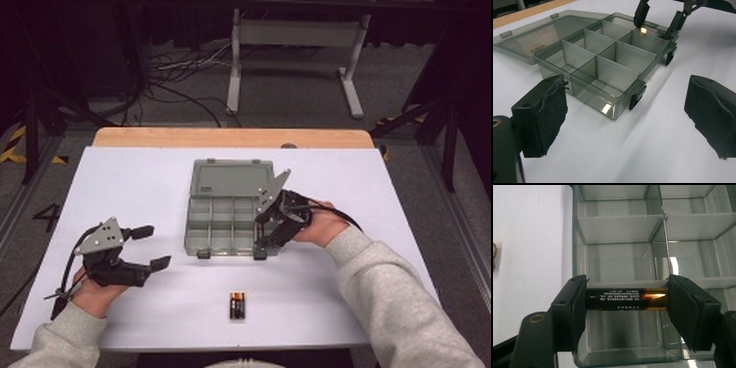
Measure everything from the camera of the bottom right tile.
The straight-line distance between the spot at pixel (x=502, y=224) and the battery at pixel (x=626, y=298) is 6.0 inches.
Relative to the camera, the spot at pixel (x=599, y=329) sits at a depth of 5.5 inches.
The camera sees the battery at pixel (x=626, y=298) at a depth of 3.4 inches.
